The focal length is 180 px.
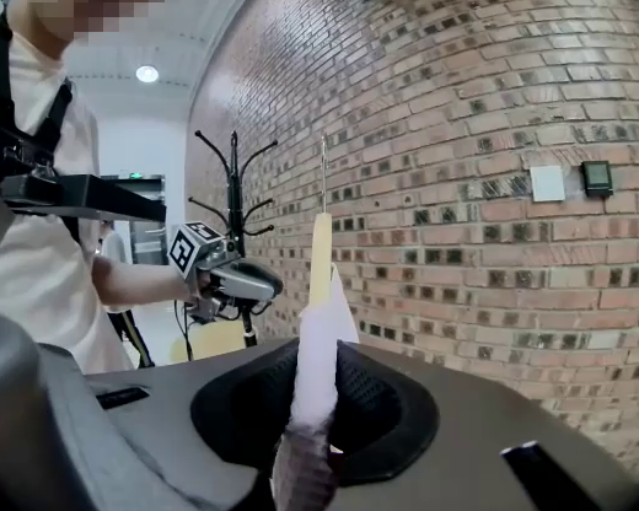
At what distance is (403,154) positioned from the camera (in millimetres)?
532

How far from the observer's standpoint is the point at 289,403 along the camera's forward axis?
0.296 feet

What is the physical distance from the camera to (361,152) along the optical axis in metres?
0.637

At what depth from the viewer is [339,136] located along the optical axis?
2.268ft

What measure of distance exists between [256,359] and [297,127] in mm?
1067

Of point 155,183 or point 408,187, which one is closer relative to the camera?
point 408,187

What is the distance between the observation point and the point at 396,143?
1.766ft

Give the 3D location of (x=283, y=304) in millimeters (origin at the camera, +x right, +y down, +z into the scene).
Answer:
(-234, 316, 1178)

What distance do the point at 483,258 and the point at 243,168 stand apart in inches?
33.21

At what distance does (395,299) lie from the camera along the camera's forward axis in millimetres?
642

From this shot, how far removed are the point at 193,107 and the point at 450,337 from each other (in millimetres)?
5837

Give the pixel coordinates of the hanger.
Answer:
[320, 259]

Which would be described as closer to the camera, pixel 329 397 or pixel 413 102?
pixel 329 397

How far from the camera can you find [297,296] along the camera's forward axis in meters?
1.050

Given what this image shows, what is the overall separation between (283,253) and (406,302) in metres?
0.732

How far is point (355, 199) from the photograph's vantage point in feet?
2.275

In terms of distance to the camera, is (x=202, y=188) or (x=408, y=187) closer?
(x=408, y=187)

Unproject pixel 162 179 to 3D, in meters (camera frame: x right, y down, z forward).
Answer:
(-3.502, -1.632, 3.219)
